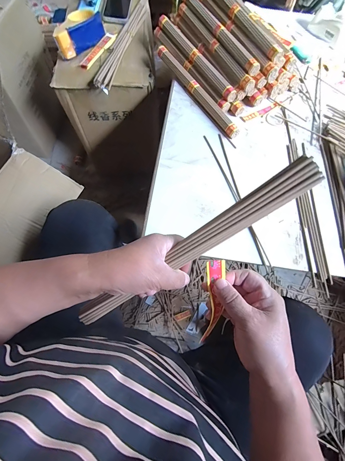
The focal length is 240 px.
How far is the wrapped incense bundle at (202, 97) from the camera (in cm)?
56.7
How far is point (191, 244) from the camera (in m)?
0.25
